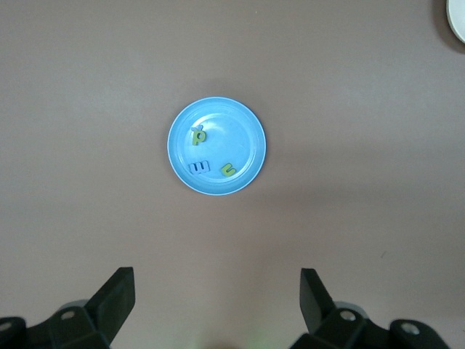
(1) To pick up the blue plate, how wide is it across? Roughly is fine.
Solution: 20 cm
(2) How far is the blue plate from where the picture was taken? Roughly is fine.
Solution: 59 cm
